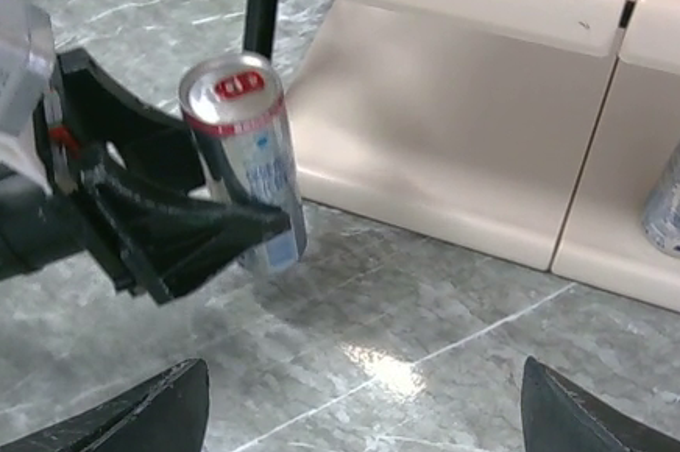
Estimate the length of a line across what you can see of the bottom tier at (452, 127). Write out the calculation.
Physical size ~ 22.3 cm
Edges: (297, 80), (579, 166)
Apparent size = sqrt((579 - 297)**2 + (166 - 80)**2) = 295 px
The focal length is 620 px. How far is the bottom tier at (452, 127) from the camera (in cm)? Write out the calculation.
Distance from the camera = focal length * physical size / apparent size = 620 * 22.3 / 295 = 46.9 cm
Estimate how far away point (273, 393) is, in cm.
41.5
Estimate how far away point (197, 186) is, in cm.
38.1
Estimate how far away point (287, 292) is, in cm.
44.1
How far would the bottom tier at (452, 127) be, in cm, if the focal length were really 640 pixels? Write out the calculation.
Distance from the camera = focal length * physical size / apparent size = 640 * 22.3 / 295 = 48.4 cm
